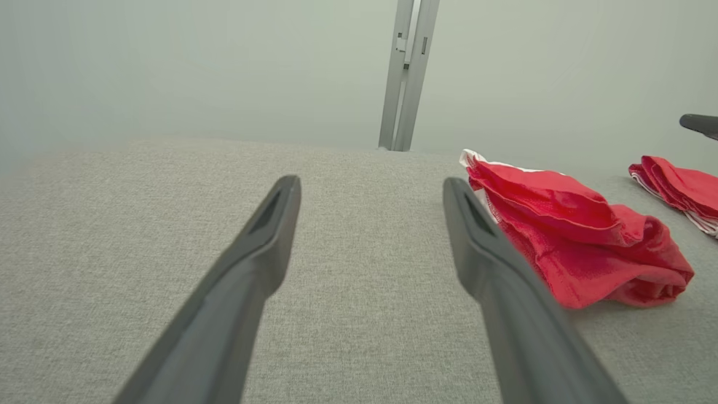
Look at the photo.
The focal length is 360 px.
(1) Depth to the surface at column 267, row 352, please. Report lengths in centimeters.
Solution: ~23.8cm.
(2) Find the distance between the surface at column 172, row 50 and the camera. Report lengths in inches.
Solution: ~27.9in.
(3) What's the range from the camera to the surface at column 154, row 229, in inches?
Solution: ~12.5in.
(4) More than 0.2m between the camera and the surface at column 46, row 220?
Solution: Yep.
